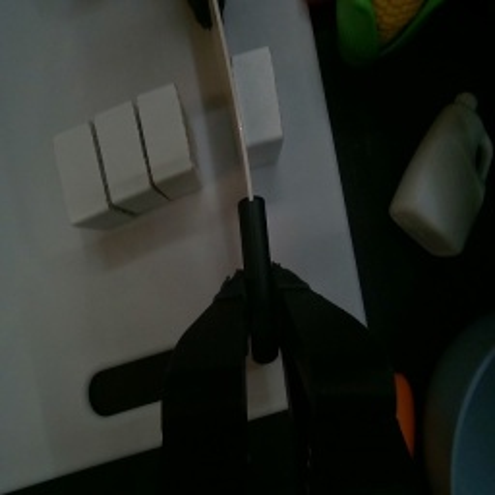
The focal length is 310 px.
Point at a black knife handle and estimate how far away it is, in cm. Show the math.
Position in the image: (250, 242)
Edges: (247, 281), (274, 279)
Apparent size = √((274 − 247)² + (281 − 279)²) = 27 px
Real size ≈ 1.1 cm
Distance from the camera = focal length × real size / apparent size = 310 × 1.1 / 27 = 12.6 cm
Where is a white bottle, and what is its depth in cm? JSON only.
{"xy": [449, 174], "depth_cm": 16.9}
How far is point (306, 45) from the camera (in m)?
0.20
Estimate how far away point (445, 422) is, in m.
0.14
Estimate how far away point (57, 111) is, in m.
0.20
